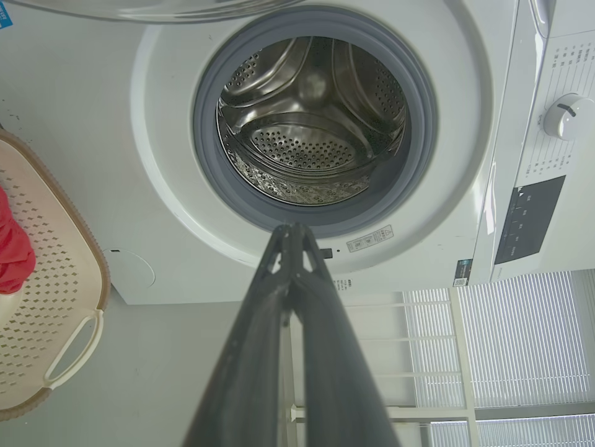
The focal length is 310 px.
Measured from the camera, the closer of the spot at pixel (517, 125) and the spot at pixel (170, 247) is the spot at pixel (517, 125).
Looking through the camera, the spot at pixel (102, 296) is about eighteen inches away.
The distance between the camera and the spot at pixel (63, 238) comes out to eighteen inches.
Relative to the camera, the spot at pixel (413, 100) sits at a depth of sixteen inches.
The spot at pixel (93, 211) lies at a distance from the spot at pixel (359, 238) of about nineteen inches.
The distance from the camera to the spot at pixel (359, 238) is twenty-one inches.
